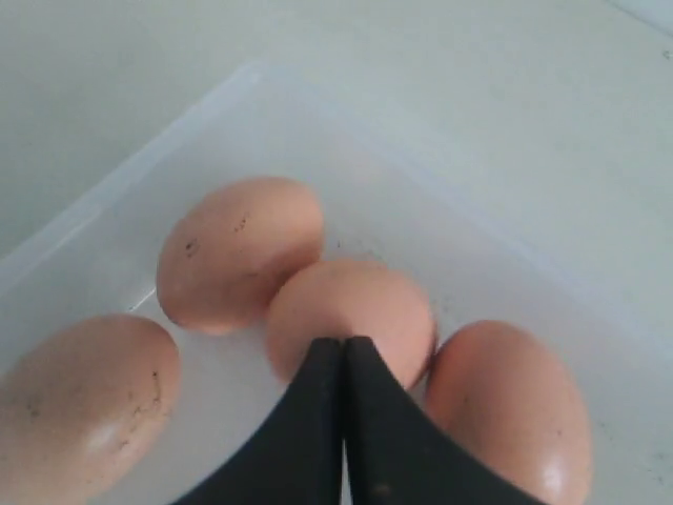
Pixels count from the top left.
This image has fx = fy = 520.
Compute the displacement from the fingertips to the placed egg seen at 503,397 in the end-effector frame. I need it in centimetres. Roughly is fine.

right: 4 centimeters, then down: 1 centimeter, then forward: 0 centimeters

